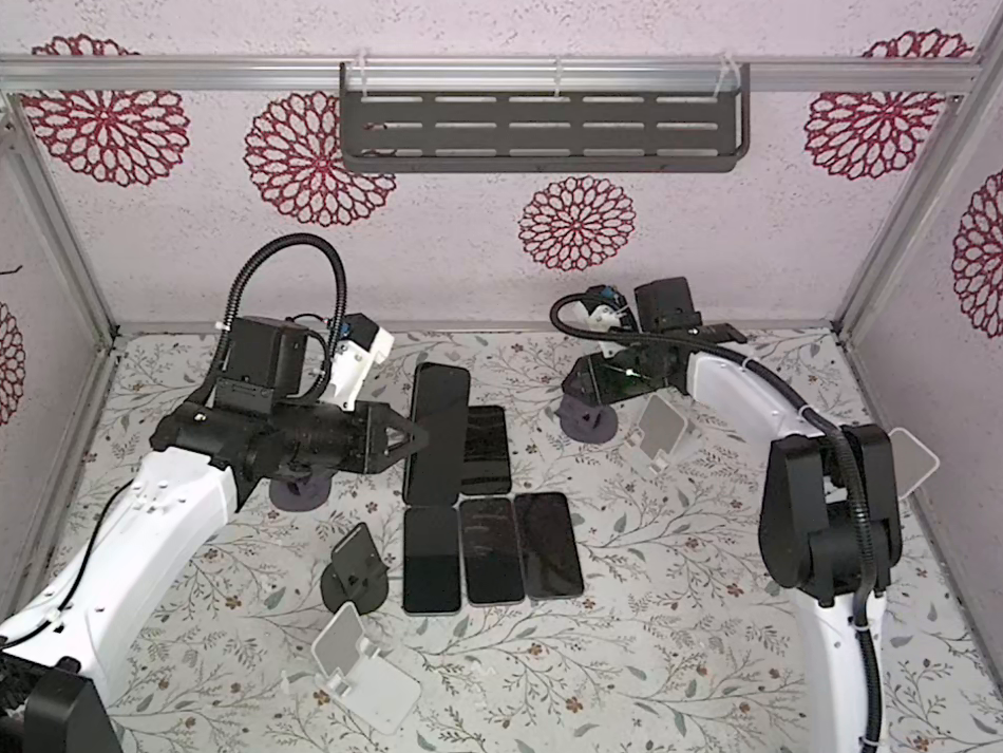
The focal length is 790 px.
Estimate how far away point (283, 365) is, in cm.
65.3
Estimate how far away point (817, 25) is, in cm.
92.8
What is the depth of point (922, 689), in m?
0.880
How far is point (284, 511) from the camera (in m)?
1.031
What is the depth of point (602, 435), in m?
1.102
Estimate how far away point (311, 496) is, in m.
1.008
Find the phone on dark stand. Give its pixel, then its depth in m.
(431, 530), 0.997 m
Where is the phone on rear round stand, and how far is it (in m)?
(546, 525), 1.014 m
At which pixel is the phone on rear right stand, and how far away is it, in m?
(487, 526), 1.007 m
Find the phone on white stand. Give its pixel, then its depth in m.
(479, 431), 1.103 m
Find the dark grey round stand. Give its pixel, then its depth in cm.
(358, 575), 91.2 cm
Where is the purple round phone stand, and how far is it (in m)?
(298, 494), 1.009 m
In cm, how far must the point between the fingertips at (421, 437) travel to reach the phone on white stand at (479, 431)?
31.4
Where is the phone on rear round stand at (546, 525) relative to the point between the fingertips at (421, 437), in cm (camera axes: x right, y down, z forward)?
15.5, 12.3, 21.6
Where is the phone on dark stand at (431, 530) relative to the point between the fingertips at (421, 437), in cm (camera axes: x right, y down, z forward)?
0.7, 12.7, 19.9
